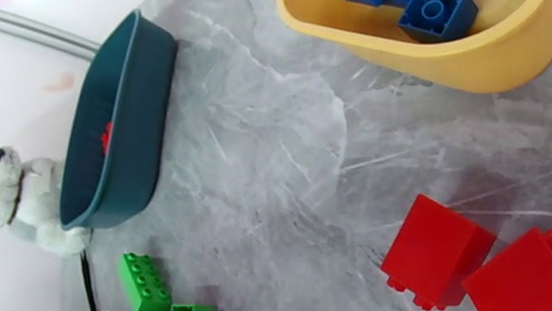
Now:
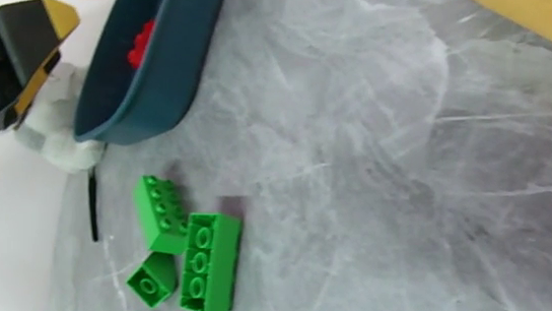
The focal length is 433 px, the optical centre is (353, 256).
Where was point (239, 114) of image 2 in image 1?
[194, 190]
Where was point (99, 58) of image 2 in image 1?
[73, 151]
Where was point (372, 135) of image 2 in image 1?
[294, 193]
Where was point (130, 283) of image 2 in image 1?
out of view
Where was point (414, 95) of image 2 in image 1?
[322, 152]
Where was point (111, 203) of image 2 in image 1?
[103, 281]
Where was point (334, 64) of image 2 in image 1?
[260, 135]
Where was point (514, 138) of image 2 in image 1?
[403, 173]
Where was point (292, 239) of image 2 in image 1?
[246, 291]
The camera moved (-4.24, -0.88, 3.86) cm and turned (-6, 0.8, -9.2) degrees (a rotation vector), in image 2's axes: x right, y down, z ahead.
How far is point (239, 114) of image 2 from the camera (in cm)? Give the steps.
In image 1: (194, 190)
Lens distortion: too large to triangulate
Depth by eye ~ 29.2 cm
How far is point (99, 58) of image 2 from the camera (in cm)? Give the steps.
In image 1: (73, 151)
Lens distortion: too large to triangulate
Depth by eye ~ 36.5 cm
